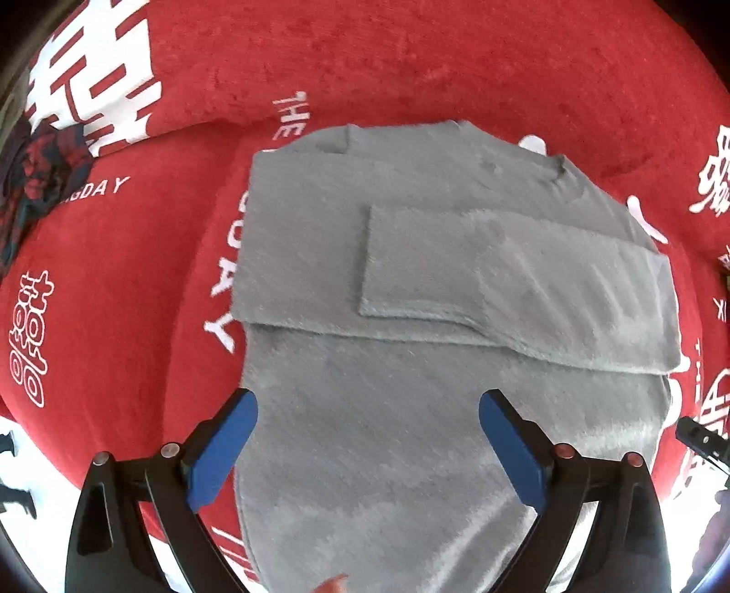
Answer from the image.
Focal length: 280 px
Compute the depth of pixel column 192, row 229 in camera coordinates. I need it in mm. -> Pixel column 192, row 229 sits 220 millimeters from the camera.
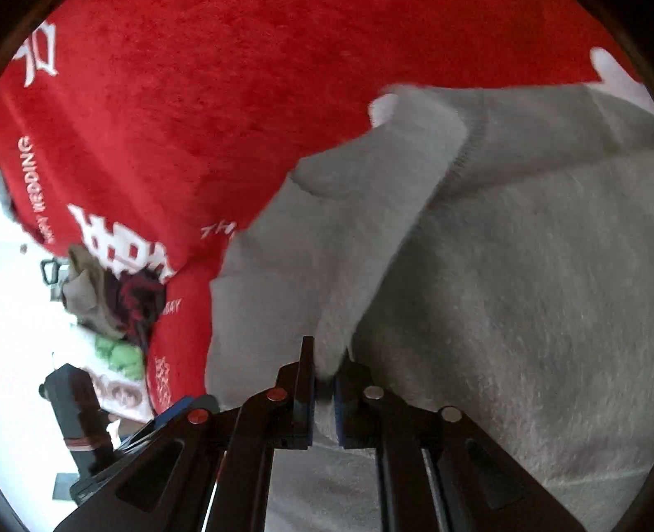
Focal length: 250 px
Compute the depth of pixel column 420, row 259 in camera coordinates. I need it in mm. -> Pixel column 420, row 259 sits 128 millimeters from the camera.
